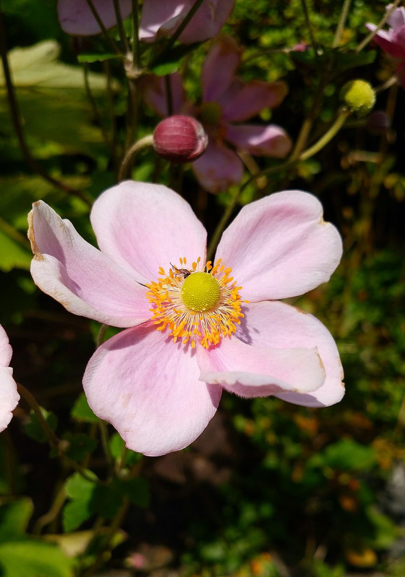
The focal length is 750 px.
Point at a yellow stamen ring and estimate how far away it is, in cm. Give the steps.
Position in the image: (196, 303)
Edge pixels: (146, 294), (242, 313)
Apparent size = √((242 − 146)² + (313 − 294)²) = 98 px
Real size ≈ 2.2 cm
Distance = focal length × real size / apparent size = 750 × 2.2 / 98 = 16.8 cm
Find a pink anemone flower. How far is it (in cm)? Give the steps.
Position in the image: (192, 308)
Edge pixels: (32, 278), (330, 335)
Apparent size = √((330 − 32)² + (335 − 278)²) = 303 px
Real size ≈ 6.5 cm
Distance = focal length × real size / apparent size = 750 × 6.5 / 303 = 16.1 cm
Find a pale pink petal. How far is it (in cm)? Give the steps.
Position in the image: (150, 390)
Edge pixels: (99, 346), (199, 433)
Apparent size = √((199 − 99)² + (433 − 346)²) = 133 px
Real size ≈ 2.6 cm
Distance = focal length × real size / apparent size = 750 × 2.6 / 133 = 14.7 cm
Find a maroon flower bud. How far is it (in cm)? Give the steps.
Position in the image: (180, 139)
Edge pixels: (153, 136), (208, 142)
Apparent size = √((208 − 153)² + (142 − 136)²) = 55 px
Real size ≈ 1.2 cm
Distance = focal length × real size / apparent size = 750 × 1.2 / 55 = 16.4 cm
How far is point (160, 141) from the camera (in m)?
0.159
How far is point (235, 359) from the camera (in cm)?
15.8
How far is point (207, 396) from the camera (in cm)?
14.9
